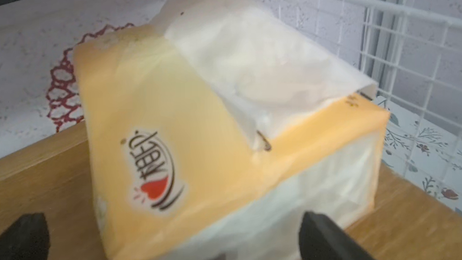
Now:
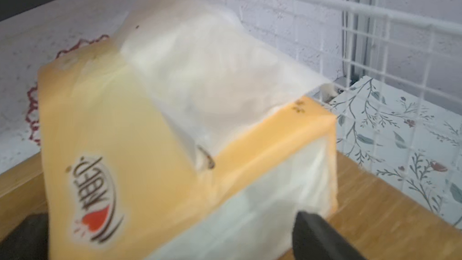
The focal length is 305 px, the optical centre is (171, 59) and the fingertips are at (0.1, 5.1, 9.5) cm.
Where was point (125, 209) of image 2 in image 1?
[184, 181]
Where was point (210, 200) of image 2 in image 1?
[266, 180]
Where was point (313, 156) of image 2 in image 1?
[362, 150]
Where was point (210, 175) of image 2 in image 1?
[267, 157]
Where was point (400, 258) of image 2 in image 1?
out of view
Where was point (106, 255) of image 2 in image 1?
[167, 222]
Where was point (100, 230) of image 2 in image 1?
[160, 198]
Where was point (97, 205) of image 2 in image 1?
[155, 175]
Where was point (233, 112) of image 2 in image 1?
[284, 101]
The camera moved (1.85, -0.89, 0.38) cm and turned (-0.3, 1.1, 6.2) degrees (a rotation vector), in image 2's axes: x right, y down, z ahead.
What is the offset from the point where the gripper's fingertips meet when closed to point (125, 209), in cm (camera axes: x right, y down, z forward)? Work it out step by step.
Match in image 1: (184, 181)
Lens distortion: small
Corrected for the turn = (184, 181) rotated by (0.3, -1.1, -6.2) degrees = (191, 177)
Shift in x = 191 - 125 = 66 px
Pixels from centre = 191 - 171 = 20 px
Depth = (focal length · move right - pixels from centre · move ahead) / shift = (305 · 1.85 - 20 · 0.38) / 66 = (564.25 - 7.6) / 66 = 556.65 / 66 = 8.4 cm
Right of the camera ≈ -1.3 cm
Down from the camera ≈ 3.9 cm
Offset = (right, down, depth) - fingertips = (-1.3, 3.9, 8.4) - (0.1, 5.1, 9.5) = (-1.4, -1.2, -1.1) cm
Is that point where the fingertips would close? maybe
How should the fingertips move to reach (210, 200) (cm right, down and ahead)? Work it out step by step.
Match in image 1: (266, 180)
Lens distortion: small
Corrected for the turn = (266, 180) rotated by (0.3, -1.1, -6.2) degrees = (272, 167)
Shift in x = 272 - 210 = 62 px
Pixels from centre = 272 - 171 = 101 px
Depth = (focal length · move right - pixels from centre · move ahead) / shift = (305 · 1.85 - 101 · 0.38) / 62 = (564.25 - 38.38) / 62 = 525.87 / 62 = 8.5 cm
Right of the camera ≈ 1.1 cm
Down from the camera ≈ 3.7 cm
Offset = (right, down, depth) - fingertips = (1.1, 3.7, 8.5) - (0.1, 5.1, 9.5) = (1.0, -1.4, -1.0) cm
Is that point where the fingertips would close? maybe
